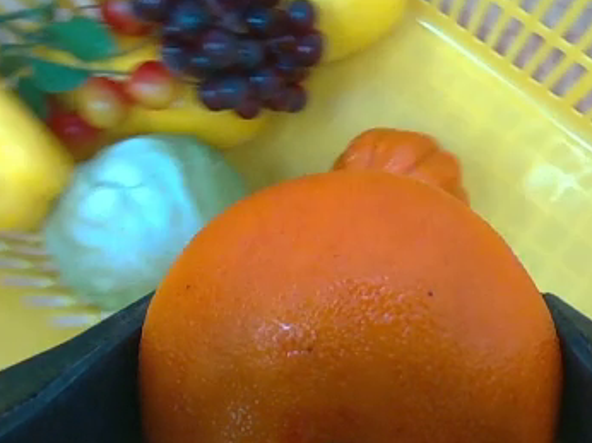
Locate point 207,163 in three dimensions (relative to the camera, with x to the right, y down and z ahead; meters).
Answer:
(-0.042, -0.029, 0.338)

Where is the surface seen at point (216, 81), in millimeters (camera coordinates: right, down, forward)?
(-37, -68, 328)

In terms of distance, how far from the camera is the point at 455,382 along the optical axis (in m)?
0.098

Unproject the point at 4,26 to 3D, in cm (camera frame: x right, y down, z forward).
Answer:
(-14.0, -9.5, 34.3)

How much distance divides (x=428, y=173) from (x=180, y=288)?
0.804ft

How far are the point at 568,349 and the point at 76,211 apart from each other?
9.95 inches

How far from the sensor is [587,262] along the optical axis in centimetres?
38.9

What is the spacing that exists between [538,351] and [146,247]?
23.6 centimetres

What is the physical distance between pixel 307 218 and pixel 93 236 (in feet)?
0.741

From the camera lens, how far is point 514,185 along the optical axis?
0.400 m

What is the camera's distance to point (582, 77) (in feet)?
1.182

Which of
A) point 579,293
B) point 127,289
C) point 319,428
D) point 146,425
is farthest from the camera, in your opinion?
point 579,293

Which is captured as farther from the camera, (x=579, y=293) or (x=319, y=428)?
(x=579, y=293)

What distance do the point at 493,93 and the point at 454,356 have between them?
34.3 centimetres

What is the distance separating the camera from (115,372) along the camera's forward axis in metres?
0.116

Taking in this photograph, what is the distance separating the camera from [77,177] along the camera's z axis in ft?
1.059

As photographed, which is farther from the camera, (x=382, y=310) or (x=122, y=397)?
(x=122, y=397)

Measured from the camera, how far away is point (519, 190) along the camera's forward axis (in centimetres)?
40.0

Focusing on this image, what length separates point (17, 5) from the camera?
344 mm

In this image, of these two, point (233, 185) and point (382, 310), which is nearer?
point (382, 310)

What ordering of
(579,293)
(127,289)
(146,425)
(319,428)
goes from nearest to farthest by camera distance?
(319,428)
(146,425)
(127,289)
(579,293)

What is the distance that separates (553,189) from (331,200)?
327mm

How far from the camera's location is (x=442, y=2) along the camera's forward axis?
393mm
